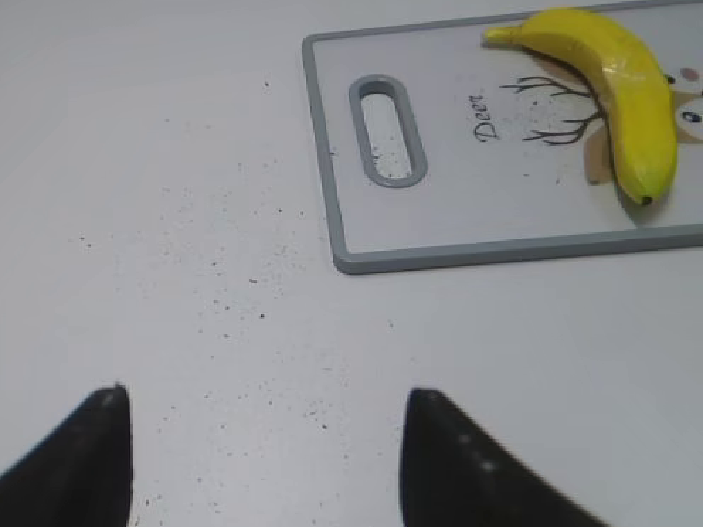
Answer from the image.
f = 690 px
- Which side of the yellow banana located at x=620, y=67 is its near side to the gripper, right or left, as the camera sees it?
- Left.
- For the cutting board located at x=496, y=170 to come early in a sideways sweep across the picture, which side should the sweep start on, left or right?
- Right.
